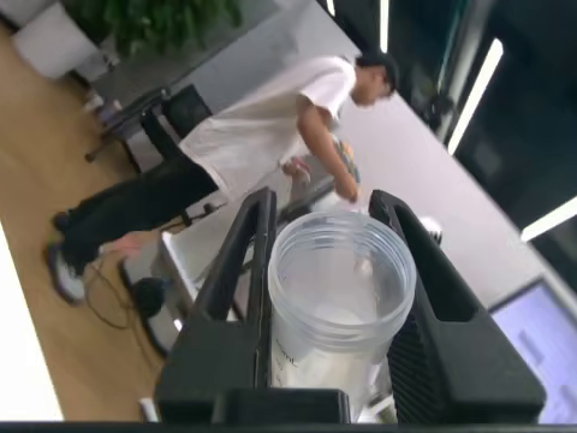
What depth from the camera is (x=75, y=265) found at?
157.1 centimetres

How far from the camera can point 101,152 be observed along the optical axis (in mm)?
2790

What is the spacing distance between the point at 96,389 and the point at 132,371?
0.774 ft

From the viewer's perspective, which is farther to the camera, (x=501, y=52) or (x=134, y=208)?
(x=501, y=52)

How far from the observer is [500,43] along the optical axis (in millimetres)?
3825

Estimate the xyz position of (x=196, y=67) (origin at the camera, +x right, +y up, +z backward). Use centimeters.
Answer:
(-73.6, 118.8, -313.5)

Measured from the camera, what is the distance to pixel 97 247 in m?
1.570

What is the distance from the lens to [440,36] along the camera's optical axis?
4329 mm

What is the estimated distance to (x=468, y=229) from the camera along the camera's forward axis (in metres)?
2.966

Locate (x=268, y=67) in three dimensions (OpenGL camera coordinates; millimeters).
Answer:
(-178, 1337, -3527)

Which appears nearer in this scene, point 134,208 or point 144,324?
point 134,208

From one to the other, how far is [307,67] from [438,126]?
4.081 metres

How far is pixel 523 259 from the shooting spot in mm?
2838

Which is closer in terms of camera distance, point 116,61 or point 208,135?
point 208,135

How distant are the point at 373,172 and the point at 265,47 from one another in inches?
55.55

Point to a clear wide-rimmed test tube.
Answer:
(339, 289)

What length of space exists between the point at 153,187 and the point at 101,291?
1.962 feet

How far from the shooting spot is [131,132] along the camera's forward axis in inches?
124.51
